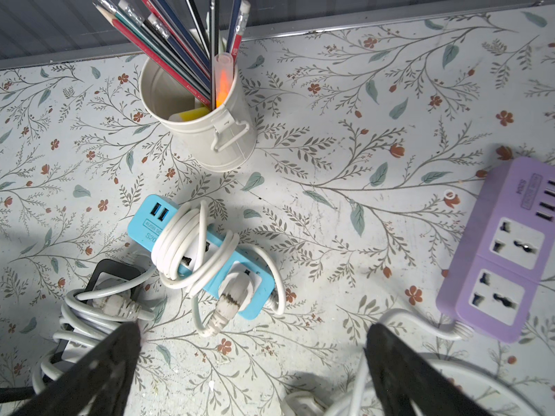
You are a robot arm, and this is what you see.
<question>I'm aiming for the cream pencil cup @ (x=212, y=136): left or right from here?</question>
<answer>left</answer>
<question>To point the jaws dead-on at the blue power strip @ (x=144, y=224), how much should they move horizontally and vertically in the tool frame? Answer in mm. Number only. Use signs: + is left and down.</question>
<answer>[114, 35]</answer>
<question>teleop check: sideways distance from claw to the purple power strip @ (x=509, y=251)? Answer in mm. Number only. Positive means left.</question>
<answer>-229</answer>
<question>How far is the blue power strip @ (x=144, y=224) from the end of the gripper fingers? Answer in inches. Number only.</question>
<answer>7.2</answer>
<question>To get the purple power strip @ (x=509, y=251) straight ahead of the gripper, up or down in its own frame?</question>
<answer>down</answer>
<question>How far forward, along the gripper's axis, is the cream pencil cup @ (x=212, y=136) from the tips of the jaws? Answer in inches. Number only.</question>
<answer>6.3</answer>
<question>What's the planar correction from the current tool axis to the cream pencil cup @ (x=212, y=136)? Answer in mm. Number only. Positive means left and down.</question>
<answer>[41, -43]</answer>
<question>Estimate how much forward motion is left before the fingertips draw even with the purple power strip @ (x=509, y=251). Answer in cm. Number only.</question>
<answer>11.0</answer>
